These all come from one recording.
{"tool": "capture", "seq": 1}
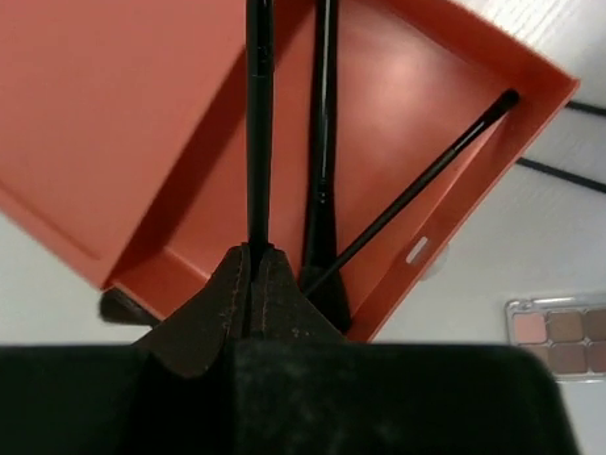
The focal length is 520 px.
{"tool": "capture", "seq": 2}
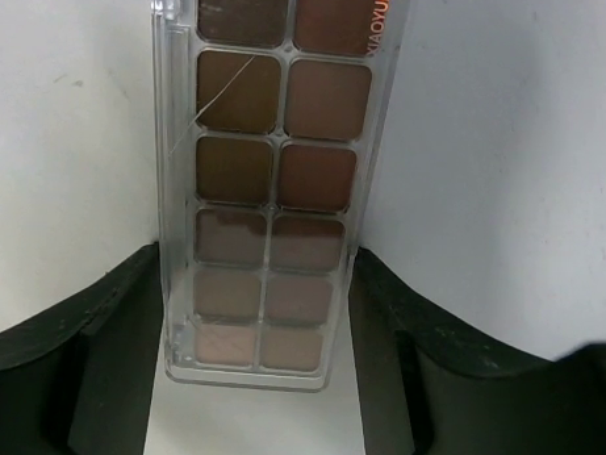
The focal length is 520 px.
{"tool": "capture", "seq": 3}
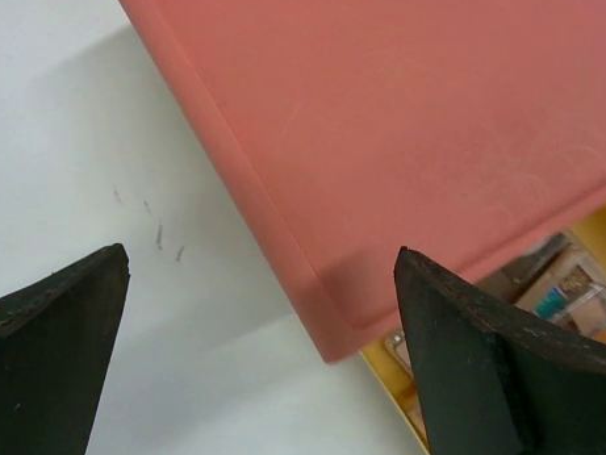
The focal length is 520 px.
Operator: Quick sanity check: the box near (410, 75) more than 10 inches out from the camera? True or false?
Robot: False.
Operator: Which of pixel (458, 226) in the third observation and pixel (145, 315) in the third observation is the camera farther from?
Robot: Pixel (145, 315) in the third observation.
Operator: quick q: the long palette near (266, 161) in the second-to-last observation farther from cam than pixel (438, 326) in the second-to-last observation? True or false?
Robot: True.
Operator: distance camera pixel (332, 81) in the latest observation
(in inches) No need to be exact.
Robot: 7 inches from the camera.
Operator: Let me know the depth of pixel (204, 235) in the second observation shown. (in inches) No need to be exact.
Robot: The depth is 6 inches.
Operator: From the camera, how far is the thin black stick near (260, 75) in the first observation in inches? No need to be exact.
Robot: I'd estimate 5 inches.
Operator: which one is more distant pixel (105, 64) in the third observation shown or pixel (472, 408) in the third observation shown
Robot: pixel (105, 64) in the third observation shown
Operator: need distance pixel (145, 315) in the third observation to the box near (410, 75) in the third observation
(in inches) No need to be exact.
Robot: ~9 inches
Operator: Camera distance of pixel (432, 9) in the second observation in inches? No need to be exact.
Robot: Its depth is about 4 inches.
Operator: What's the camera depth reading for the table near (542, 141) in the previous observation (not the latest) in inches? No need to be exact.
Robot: Roughly 5 inches from the viewpoint.
